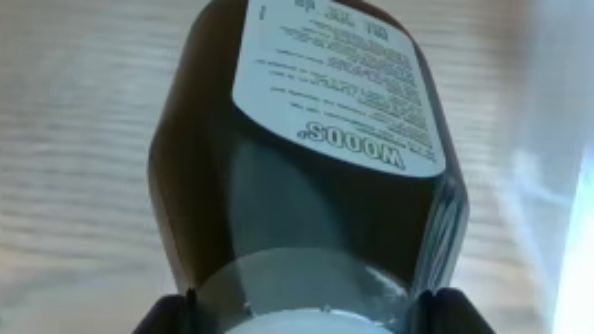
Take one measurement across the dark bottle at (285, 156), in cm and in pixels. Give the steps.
Physical size ≈ 4.8 cm
Endpoints: (148, 163), (452, 149)
Size in the image = √((452 − 148)² + (163 − 149)²) = 304 px
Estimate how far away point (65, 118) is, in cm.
27.0
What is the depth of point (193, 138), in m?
0.105
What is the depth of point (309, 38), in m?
0.125
